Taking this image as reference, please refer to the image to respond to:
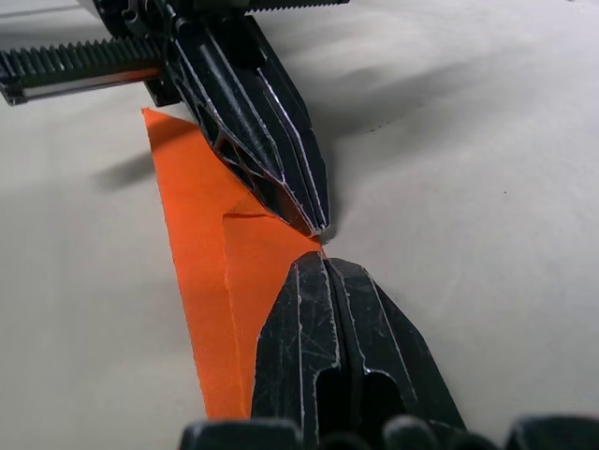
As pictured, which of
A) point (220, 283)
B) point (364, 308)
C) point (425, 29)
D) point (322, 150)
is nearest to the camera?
point (364, 308)

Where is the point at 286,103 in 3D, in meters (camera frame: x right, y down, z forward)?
(-0.004, -0.036, 0.110)

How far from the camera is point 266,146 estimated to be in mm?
105

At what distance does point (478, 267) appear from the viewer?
0.108 m

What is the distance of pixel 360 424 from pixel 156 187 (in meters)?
0.104

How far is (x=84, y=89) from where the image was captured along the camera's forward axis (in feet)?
0.383

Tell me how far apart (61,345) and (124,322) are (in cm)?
1.6

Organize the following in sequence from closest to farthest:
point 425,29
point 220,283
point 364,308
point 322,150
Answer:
point 364,308, point 220,283, point 322,150, point 425,29

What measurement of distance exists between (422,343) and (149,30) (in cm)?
12.5

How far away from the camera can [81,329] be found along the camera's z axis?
10.0 centimetres

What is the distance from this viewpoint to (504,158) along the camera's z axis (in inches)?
5.29

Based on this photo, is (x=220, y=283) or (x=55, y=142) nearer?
(x=220, y=283)

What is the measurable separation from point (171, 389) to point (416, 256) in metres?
0.077

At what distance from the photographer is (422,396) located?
0.193 ft

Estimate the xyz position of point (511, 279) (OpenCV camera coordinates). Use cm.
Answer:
(6.1, 1.7, 10.5)

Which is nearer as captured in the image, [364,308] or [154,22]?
[364,308]

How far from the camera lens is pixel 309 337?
0.208 ft

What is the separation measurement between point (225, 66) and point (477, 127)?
0.100 metres

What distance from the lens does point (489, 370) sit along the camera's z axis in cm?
9.1

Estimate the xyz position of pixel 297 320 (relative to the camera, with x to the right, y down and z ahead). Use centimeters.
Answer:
(-0.1, 1.8, 6.8)

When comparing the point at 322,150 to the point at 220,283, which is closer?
the point at 220,283

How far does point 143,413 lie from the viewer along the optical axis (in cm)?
8.7

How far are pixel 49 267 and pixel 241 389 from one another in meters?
0.075
